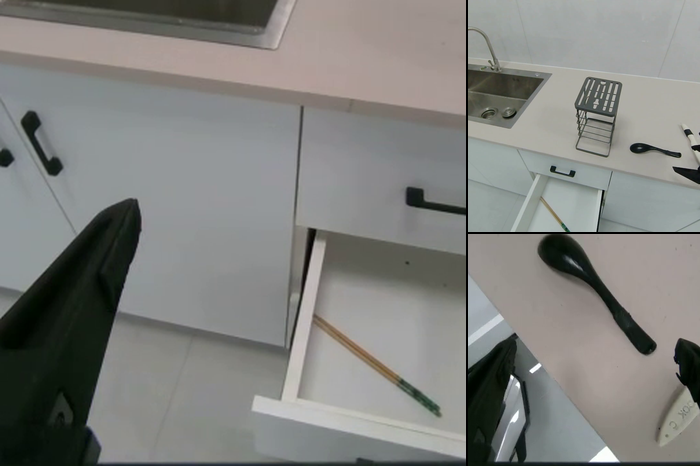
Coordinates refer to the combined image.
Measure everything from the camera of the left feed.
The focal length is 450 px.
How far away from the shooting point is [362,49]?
1.508ft

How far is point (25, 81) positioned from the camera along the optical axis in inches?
21.29

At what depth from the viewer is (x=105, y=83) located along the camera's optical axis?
0.506m

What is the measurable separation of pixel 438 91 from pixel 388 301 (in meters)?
0.377

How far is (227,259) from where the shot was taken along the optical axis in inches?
27.75

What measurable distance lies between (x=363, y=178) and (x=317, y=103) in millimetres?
116

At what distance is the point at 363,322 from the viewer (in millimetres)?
679

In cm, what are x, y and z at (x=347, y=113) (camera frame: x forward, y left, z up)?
(44.1, -11.4, 12.0)

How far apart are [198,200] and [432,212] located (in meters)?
0.300

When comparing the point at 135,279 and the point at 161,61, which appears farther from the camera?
the point at 135,279

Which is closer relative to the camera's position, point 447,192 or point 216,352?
point 447,192

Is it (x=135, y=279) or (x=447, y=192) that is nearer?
(x=447, y=192)

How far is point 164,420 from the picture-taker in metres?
0.913

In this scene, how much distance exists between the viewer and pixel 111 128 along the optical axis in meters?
0.558

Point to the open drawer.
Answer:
[303, 330]

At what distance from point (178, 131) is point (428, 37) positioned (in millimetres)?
294

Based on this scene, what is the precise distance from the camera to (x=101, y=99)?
525 mm

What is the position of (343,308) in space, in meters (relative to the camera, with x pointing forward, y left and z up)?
(0.695, -0.174, -0.120)
